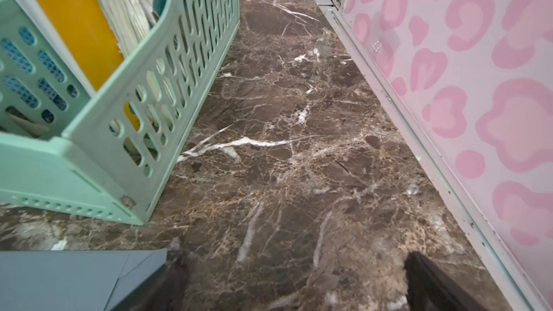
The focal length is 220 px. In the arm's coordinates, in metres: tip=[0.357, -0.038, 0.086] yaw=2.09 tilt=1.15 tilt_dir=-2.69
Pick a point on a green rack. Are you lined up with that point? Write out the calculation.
Green rack: pixel (94, 168)
Going straight down, the gripper lands at: (281, 290)
Offset right in the image: about -0.099 m
Offset up in the image: about 0.035 m
Image right, in the arm's axes = (cos(yaw), sin(yaw)) = (cos(2.09), sin(2.09)) = (-0.496, 0.868)
Image up, in the arm's axes = (-sin(yaw), cos(yaw)) = (-0.868, -0.496)
Move = offset right * image right + offset up * image up = -0.099 * (-0.496, 0.868) + 0.035 * (-0.868, -0.496) = (0.019, -0.103) m
Goal = tip + move = (0.357, -0.038) + (0.019, -0.103) = (0.376, -0.141) m
Length of the move = sqrt(0.019^2 + (-0.103)^2) = 0.105 m
Lined up (within 0.02 m)? 0.105 >= 0.02, so no
